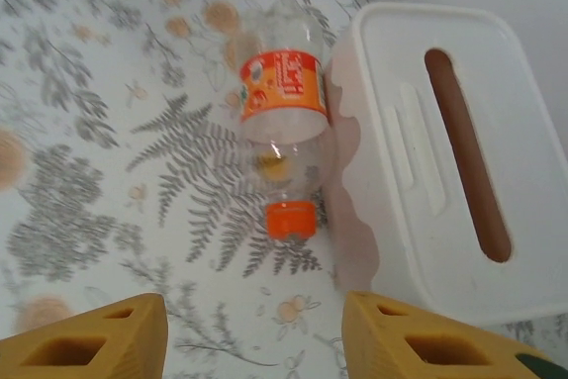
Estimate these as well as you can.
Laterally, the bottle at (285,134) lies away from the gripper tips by 2.0 centimetres right.
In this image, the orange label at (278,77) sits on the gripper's right.
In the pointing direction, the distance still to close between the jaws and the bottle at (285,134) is 16.1 centimetres.
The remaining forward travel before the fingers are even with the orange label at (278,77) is 17.1 centimetres.
